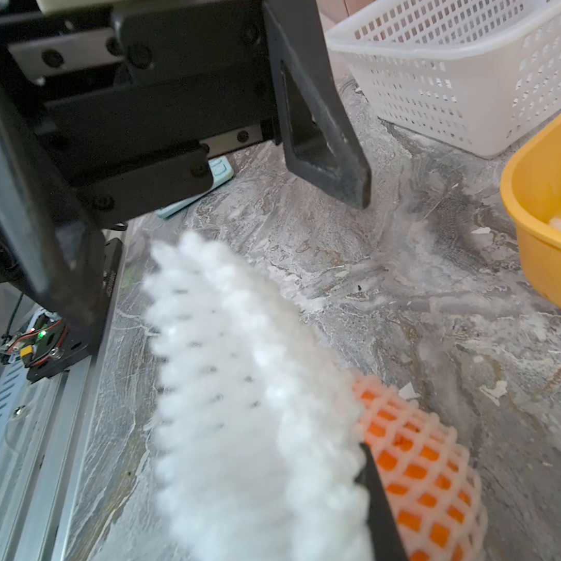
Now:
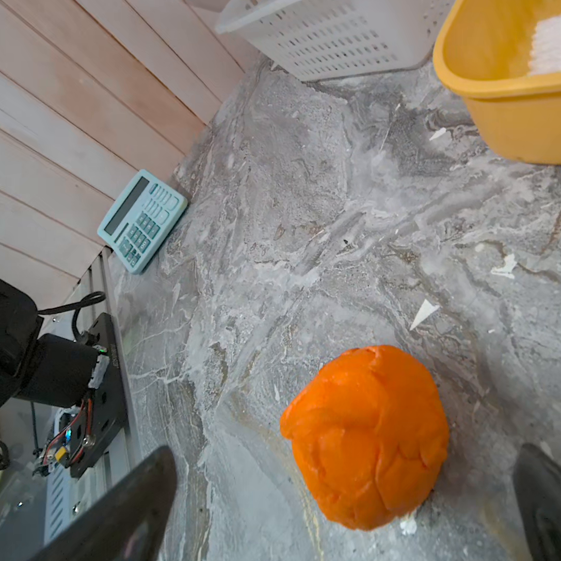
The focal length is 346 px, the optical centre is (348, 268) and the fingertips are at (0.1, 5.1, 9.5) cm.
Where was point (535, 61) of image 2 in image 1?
out of view
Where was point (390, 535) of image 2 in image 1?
out of view
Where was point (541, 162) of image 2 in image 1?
out of view
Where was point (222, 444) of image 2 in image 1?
[172, 420]
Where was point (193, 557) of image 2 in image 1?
[104, 515]
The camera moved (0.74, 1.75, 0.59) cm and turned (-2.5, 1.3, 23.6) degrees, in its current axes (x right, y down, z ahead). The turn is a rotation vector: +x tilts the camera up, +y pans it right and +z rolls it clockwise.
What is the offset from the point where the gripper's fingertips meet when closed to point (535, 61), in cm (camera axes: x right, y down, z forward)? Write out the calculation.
Same point in image 1: out of view, so can't triangulate
Depth by eye ~ 17.4 cm
Right of the camera ~ 9.5 cm
Down from the camera ~ -9.7 cm
Offset = (right, down, depth) - fingertips = (9.5, -9.7, 17.4) - (0.1, 5.1, 9.5) = (9.4, -14.8, 7.9) cm
Is that point where the fingertips would close? no
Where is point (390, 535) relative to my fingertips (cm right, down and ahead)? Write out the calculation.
Same point in image 1: out of view, so can't triangulate
Depth by eye ~ 15.6 cm
Right of the camera ~ 1.9 cm
Down from the camera ~ 11.3 cm
Offset = (right, down, depth) - fingertips = (1.9, 11.3, 15.6) - (0.1, 5.1, 9.5) = (1.8, 6.2, 6.1) cm
Is that point where the fingertips would close? no
